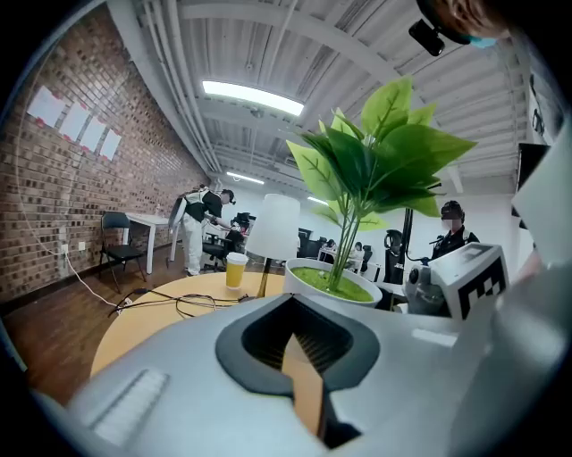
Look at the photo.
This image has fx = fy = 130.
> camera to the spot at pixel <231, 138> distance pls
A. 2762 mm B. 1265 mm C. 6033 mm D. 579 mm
A
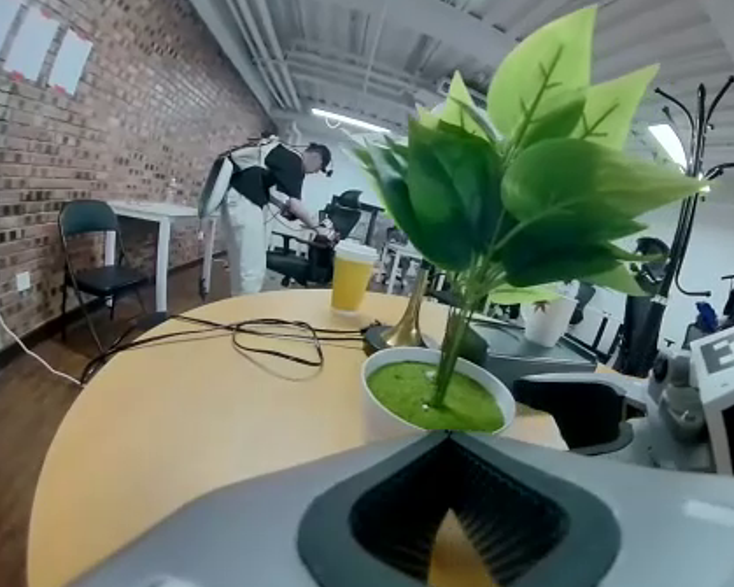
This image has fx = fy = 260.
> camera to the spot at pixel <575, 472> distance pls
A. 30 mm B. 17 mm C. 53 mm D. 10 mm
C
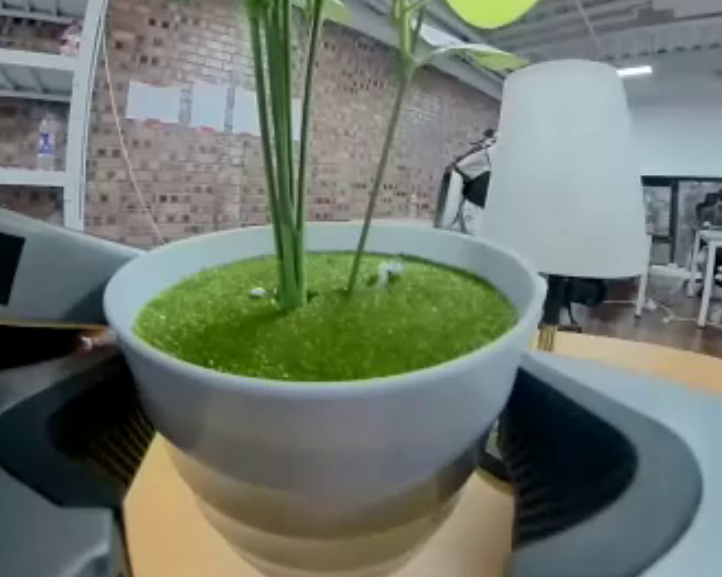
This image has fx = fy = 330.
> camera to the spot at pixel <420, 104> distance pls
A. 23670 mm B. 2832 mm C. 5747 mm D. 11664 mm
B
